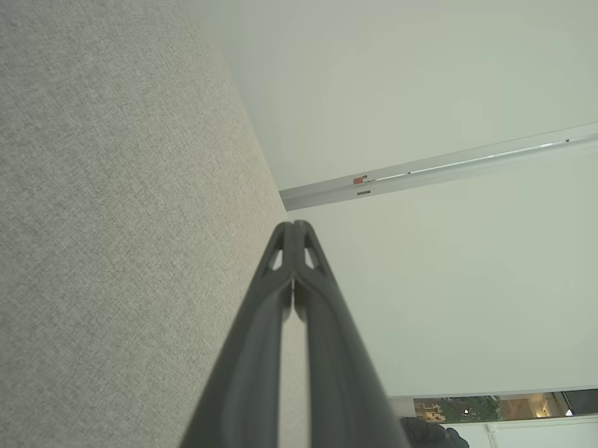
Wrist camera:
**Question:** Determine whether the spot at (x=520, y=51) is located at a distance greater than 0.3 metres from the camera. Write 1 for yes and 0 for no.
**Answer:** 1

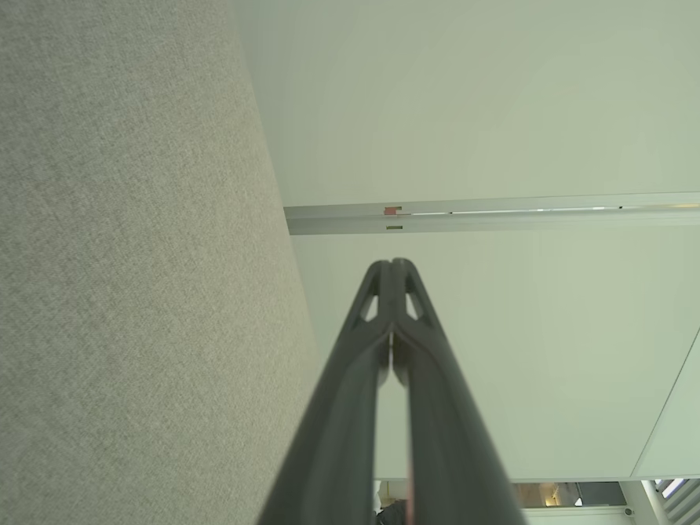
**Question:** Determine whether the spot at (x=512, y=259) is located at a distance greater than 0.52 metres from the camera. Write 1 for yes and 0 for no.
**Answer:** 1

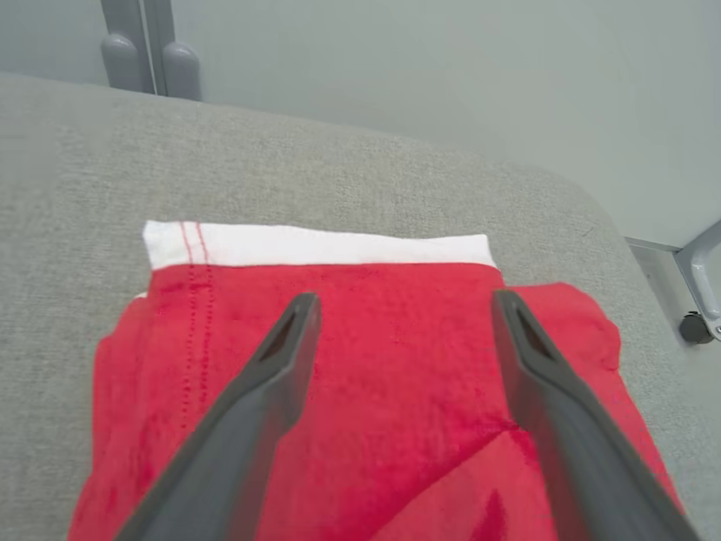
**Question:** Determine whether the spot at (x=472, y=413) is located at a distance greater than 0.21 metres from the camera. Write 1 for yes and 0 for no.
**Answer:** 0

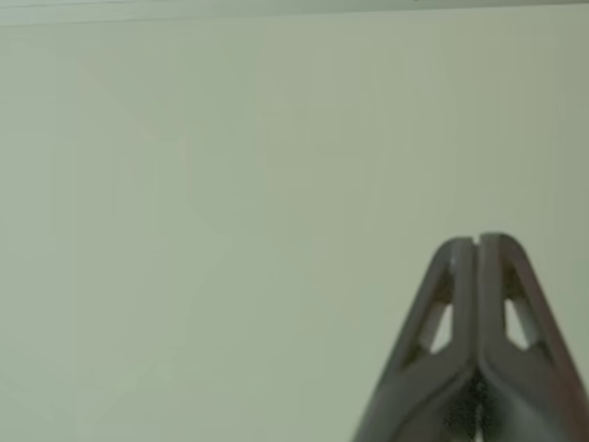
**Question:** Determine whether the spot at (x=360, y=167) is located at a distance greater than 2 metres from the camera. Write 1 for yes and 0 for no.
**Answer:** 0

